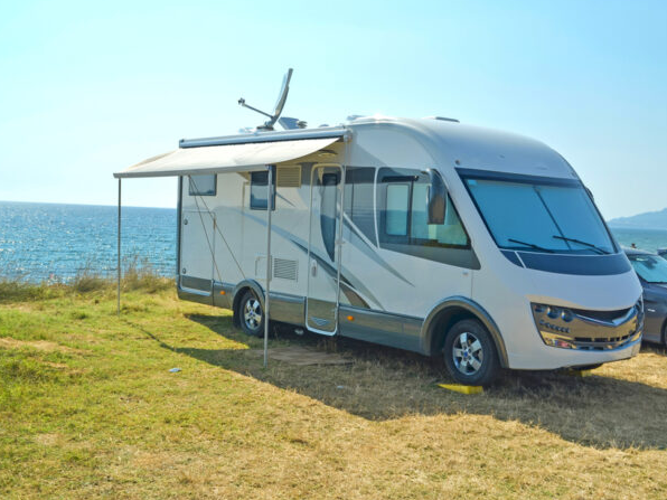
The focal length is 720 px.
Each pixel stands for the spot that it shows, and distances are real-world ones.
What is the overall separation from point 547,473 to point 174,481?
2.65 meters

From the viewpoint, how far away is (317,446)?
572cm

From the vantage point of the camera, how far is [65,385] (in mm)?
7191

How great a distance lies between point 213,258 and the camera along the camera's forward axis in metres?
11.2

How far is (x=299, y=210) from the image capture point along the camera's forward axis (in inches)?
375

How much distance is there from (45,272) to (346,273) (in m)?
20.6

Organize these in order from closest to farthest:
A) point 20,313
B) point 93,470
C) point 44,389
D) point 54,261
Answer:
point 93,470, point 44,389, point 20,313, point 54,261

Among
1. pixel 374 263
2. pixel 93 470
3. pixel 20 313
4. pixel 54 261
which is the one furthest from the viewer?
pixel 54 261

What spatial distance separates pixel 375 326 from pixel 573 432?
112 inches

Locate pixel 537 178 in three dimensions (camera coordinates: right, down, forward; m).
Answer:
(2.32, -0.81, 8.15)

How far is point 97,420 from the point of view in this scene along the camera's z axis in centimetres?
616

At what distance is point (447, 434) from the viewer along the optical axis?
19.8ft

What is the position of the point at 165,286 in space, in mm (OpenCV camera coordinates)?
(-3644, 798, 15571)

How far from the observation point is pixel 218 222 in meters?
11.0

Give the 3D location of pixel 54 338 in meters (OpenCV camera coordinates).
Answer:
(-3.64, 1.15, 9.40)

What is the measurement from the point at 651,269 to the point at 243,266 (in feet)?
19.9

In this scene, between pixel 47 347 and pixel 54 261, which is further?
pixel 54 261

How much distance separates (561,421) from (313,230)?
4.01 m

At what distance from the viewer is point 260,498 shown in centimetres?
468

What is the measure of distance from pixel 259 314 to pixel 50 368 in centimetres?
337

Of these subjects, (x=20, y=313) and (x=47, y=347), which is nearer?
(x=47, y=347)

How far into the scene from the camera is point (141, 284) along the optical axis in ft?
51.0

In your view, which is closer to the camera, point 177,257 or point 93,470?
point 93,470
